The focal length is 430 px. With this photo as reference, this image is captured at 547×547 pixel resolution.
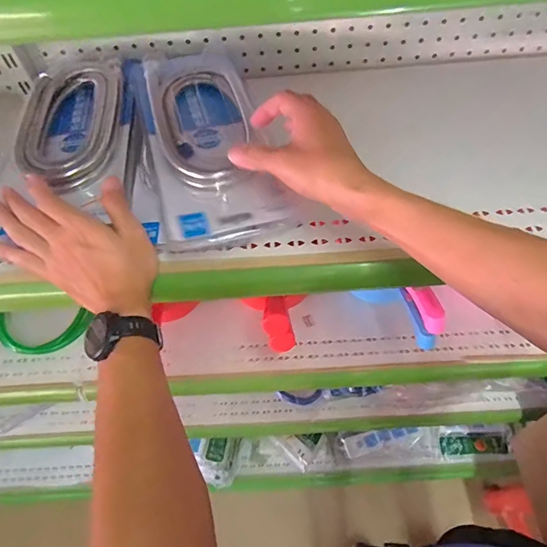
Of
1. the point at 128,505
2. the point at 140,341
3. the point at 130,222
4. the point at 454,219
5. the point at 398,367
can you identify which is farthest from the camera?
the point at 398,367

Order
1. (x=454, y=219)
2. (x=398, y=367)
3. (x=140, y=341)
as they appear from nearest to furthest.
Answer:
(x=454, y=219) → (x=140, y=341) → (x=398, y=367)

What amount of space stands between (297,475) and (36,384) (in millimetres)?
795

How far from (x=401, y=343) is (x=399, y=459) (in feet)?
2.331

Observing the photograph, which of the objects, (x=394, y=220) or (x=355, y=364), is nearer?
(x=394, y=220)

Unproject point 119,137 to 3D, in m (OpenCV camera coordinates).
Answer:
(-0.180, -0.159, 0.506)

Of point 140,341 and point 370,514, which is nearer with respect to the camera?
point 140,341

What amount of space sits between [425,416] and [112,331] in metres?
0.844

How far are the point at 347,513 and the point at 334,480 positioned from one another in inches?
4.46

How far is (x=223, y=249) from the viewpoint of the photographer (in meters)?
0.462

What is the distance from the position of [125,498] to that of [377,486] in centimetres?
123.0

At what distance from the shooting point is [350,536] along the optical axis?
1287 millimetres

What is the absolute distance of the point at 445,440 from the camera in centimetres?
127.5

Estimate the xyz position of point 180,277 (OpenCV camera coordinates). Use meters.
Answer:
(-0.097, 0.004, 0.452)

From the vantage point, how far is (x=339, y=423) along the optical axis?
1028 mm

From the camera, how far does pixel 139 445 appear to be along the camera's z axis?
30.3cm

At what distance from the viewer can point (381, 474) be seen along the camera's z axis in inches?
51.29

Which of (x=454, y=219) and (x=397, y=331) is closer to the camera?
(x=454, y=219)

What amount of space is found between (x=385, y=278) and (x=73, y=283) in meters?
0.311

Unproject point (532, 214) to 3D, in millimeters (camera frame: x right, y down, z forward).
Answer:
(276, -63, 463)

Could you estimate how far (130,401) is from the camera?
12.79 inches

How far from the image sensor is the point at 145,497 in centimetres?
28.1

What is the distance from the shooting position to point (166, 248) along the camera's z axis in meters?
0.451
